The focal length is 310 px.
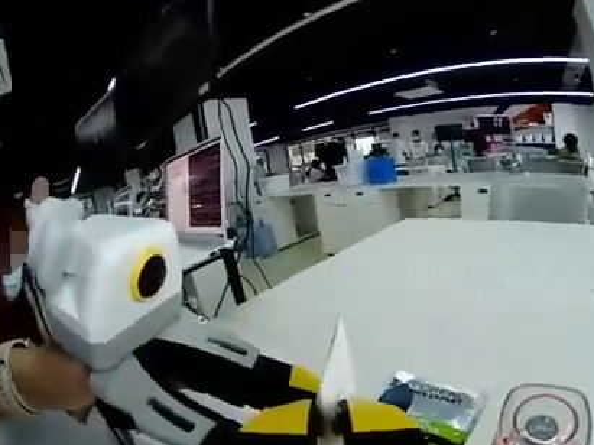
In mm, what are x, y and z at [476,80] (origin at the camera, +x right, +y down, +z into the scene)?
(3033, -2673, 4307)

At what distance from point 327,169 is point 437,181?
1900 mm

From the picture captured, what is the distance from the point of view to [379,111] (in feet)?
17.098

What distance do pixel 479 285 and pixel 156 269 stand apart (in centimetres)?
55.8

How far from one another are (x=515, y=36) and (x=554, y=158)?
5.720 feet

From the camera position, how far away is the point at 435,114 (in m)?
4.784

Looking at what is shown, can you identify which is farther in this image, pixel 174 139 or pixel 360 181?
pixel 174 139

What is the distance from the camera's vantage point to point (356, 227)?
294.6cm

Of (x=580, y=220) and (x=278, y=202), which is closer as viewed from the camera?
(x=580, y=220)

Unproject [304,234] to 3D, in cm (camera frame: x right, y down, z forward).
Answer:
(9.9, 16.9, 421.4)

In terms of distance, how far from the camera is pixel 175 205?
0.824m

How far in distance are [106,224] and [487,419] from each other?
351mm

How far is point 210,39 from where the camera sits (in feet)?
1.454

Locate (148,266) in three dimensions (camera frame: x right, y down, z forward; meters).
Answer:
(-0.072, 0.019, 0.133)

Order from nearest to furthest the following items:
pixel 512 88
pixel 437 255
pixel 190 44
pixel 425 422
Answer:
pixel 425 422 < pixel 190 44 < pixel 437 255 < pixel 512 88

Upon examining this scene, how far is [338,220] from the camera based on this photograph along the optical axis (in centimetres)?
309.0

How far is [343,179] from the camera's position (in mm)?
3136

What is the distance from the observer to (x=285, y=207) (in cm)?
401.7

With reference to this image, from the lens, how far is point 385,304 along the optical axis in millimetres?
517

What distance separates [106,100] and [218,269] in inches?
56.34

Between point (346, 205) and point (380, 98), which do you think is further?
point (380, 98)

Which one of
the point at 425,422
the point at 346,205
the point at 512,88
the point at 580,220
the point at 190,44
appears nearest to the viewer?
the point at 425,422

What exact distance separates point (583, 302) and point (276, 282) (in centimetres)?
264.7
